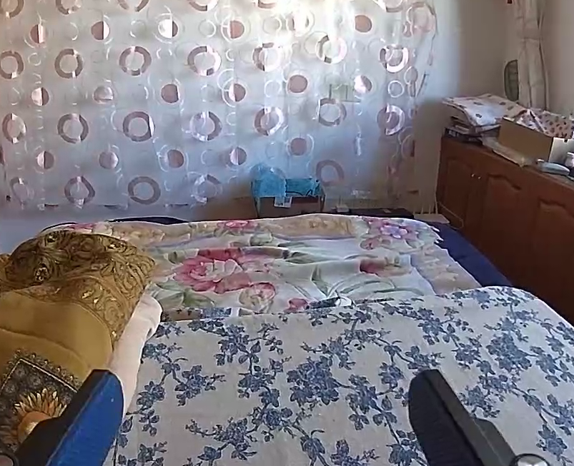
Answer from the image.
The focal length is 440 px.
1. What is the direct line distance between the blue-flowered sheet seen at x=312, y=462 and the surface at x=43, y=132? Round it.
About 2.0 metres apart.
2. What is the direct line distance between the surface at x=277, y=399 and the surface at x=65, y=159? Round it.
About 1.9 metres apart.
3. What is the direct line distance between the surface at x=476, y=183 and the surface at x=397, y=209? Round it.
About 0.4 metres apart.
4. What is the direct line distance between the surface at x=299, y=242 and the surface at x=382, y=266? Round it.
About 0.3 metres apart.
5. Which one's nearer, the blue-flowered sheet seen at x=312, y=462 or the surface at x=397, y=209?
Closer: the blue-flowered sheet seen at x=312, y=462
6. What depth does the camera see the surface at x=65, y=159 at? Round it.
The depth is 1.9 metres.
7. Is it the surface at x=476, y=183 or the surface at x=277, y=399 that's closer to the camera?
The closer one is the surface at x=277, y=399.
